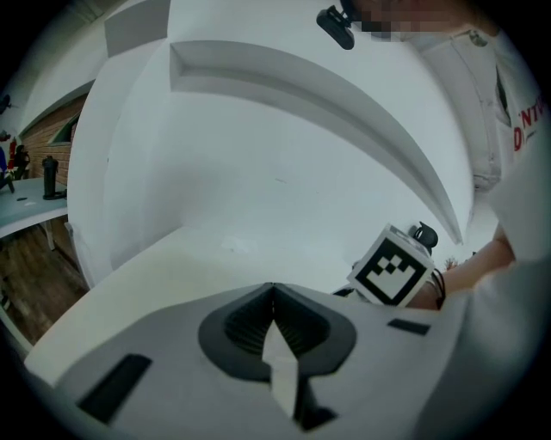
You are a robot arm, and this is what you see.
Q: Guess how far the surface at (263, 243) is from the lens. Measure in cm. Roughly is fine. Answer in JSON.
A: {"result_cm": 55}
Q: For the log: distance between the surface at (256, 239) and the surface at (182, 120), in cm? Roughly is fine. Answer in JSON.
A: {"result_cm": 58}
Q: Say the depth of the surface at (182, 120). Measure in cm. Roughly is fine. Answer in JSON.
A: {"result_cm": 37}
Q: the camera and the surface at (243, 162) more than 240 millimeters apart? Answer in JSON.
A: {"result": true}
